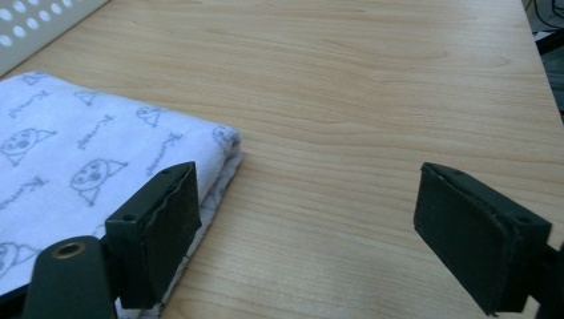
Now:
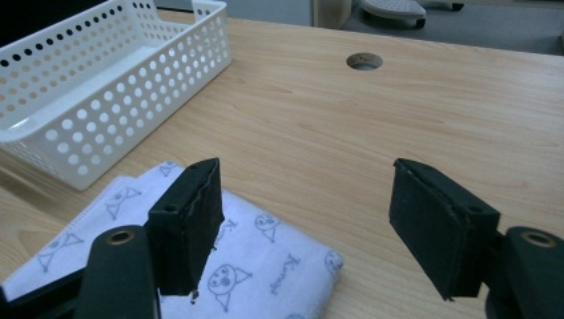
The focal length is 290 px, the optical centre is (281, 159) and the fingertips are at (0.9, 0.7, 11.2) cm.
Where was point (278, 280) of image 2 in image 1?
[155, 161]
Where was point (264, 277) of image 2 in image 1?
[141, 162]
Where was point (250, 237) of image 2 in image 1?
[129, 126]
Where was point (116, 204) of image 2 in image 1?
out of view
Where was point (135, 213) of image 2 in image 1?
out of view
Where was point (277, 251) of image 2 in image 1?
[158, 134]
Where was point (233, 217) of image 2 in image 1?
[110, 111]
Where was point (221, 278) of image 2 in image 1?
[89, 174]
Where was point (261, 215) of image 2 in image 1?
[145, 107]
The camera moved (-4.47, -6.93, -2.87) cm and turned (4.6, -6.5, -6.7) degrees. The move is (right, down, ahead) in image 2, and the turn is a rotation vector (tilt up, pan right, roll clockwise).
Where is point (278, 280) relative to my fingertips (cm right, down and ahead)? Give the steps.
In image 1: (155, 161)
Lens distortion: small
With the camera's turn undone = (155, 161) rotated by (-4.6, 6.5, 6.7) degrees = (191, 171)
Disparity in y = 171 - 280 = -109 px
Pixels from centre = 171 - 159 = 12 px
Depth = (focal length * move down - pixels from centre * move ahead) / disparity = (290 * (-6.93) - 12 * (-2.87)) / (-109) = (-2009.7 - (-34.44)) / (-109) = -1975.26 / (-109) = 18.1 cm
Right of the camera = (x - centre x) * depth / focal length = (278 - 281) * 18.1 / 290 = -0.2 cm
Down from the camera = (y - centre y) * depth / focal length = (280 - 159) * 18.1 / 290 = 7.6 cm
From the fingertips = (right, down, depth) - fingertips = (-0.2, 7.6, 18.1) - (0.9, 0.7, 11.2) = (-1.1, 6.9, 6.9) cm
If I closed now, would that point be between the fingertips? no
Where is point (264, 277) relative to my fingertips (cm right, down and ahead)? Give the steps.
In image 1: (141, 162)
Lens distortion: small
With the camera's turn undone = (141, 162) rotated by (-4.6, 6.5, 6.7) degrees = (179, 171)
Disparity in y = 171 - 277 = -106 px
Pixels from centre = 171 - 159 = 12 px
Depth = (focal length * move down - pixels from centre * move ahead) / disparity = (290 * (-6.93) - 12 * (-2.87)) / (-106) = (-2009.7 - (-34.44)) / (-106) = -1975.26 / (-106) = 18.6 cm
Right of the camera = (x - centre x) * depth / focal length = (264 - 281) * 18.6 / 290 = -1.1 cm
Down from the camera = (y - centre y) * depth / focal length = (277 - 159) * 18.6 / 290 = 7.6 cm
From the fingertips = (right, down, depth) - fingertips = (-1.1, 7.6, 18.6) - (0.9, 0.7, 11.2) = (-2.0, 6.9, 7.4) cm
If I closed now, would that point be between the fingertips? no
